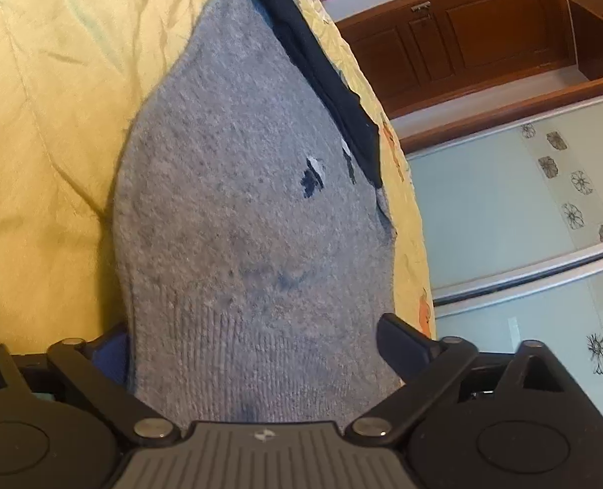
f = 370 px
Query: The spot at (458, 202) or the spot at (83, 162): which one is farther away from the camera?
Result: the spot at (458, 202)
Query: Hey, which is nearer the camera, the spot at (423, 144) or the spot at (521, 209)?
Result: the spot at (521, 209)
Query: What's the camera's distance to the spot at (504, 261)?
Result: 116.3 cm
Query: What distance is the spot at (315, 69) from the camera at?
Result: 41.8 cm
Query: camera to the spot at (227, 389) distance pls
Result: 17.1 cm
